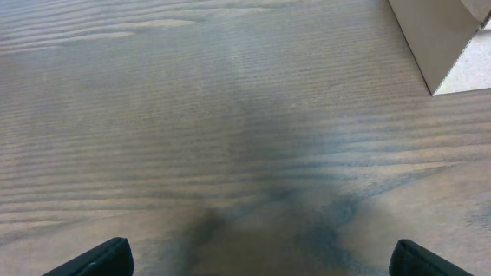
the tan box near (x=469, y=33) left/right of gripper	right
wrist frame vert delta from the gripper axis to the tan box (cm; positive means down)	-6
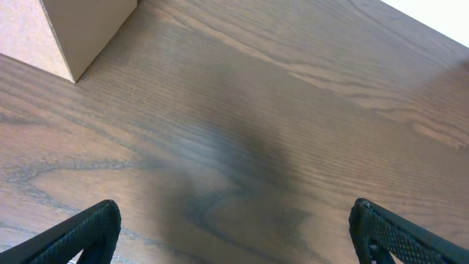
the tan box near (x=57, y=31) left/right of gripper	left
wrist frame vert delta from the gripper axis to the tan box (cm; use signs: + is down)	-7
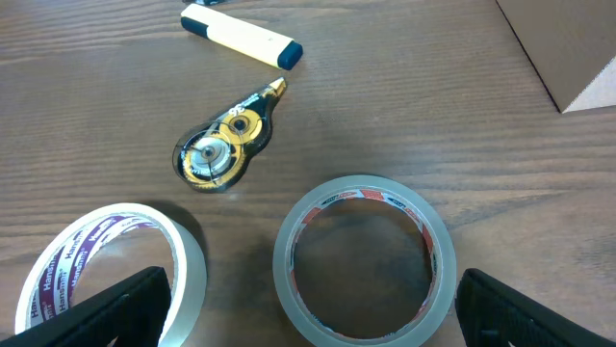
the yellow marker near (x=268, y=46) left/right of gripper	left
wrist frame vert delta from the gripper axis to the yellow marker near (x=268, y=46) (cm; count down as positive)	-5
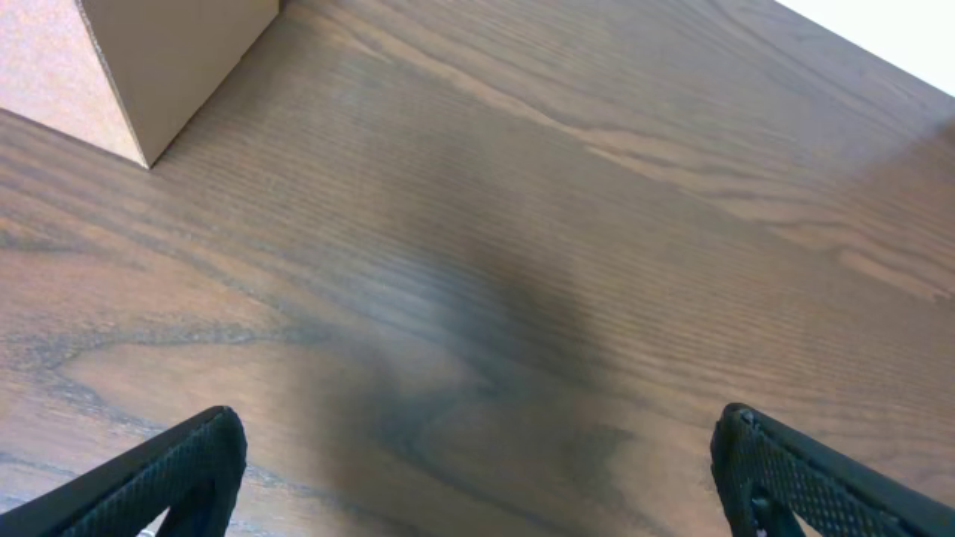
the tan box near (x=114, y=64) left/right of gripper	left
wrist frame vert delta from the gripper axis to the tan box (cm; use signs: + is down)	-7
